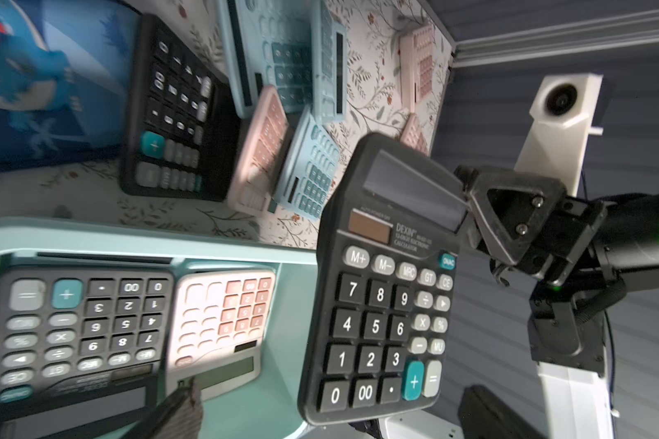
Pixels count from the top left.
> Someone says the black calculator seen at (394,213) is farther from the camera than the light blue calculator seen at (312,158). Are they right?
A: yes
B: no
B
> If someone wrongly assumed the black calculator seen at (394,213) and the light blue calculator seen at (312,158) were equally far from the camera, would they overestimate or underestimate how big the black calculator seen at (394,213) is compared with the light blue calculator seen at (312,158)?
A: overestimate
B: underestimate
A
